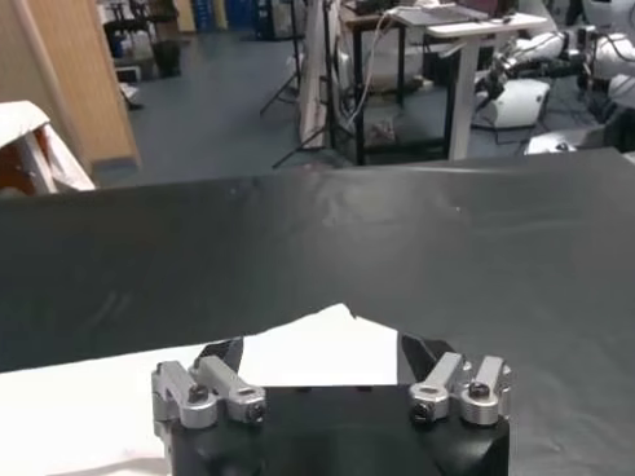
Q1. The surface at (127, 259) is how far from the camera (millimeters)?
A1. 469 millimeters

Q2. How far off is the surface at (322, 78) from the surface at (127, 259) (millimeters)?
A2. 1941 millimeters

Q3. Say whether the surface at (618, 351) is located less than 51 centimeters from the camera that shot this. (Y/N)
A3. Y

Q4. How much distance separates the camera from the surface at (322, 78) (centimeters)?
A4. 220.0 centimeters

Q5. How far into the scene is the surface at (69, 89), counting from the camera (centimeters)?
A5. 222.2 centimeters

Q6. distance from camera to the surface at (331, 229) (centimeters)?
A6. 48.5 centimeters

